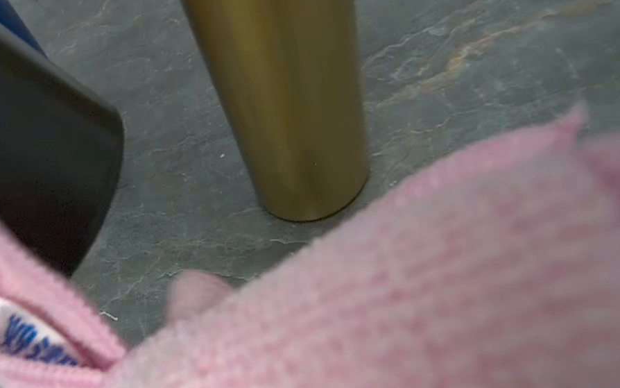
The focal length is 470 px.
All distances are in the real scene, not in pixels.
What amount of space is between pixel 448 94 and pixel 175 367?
0.905ft

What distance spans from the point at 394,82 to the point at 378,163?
0.184 feet

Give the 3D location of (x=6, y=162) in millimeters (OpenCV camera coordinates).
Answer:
(-66, -8, 92)

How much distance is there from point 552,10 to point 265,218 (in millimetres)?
189

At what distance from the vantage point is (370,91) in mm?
318

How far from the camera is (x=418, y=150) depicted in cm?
28.7

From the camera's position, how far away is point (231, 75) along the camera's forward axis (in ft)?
0.653

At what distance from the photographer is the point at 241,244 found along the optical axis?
271 mm

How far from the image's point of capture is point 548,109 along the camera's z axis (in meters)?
0.287

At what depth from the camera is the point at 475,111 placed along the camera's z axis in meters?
0.295

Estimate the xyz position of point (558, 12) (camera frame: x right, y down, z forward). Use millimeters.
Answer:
(127, -87, 323)

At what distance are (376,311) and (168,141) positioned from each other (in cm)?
30.0

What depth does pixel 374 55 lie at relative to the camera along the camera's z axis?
0.335m

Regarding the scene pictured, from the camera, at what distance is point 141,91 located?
367 millimetres

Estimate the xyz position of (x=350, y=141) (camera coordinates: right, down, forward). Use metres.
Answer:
(0.016, -0.022, 0.246)

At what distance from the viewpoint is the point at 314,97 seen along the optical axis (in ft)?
0.687
